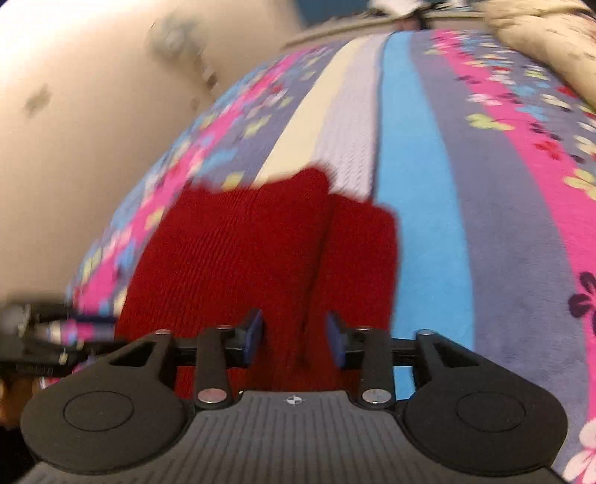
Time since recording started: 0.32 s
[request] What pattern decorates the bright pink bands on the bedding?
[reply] The pink bands are decorated with colourful flower shapes.
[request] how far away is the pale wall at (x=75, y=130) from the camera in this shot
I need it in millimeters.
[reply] 1058 millimetres
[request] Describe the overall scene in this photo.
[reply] A dark red piece of fabric lies folded on a surface covered with colourful striped and floral bedding. A black gripper reaches in from the bottom edge, and another dark mechanical part is blurred at the left. A pale wall is at the upper left, and a cream-coloured bundle of fabric sits at the upper right.
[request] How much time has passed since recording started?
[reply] 0.32 s
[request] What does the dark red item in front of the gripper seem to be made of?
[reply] Soft knitted fabric
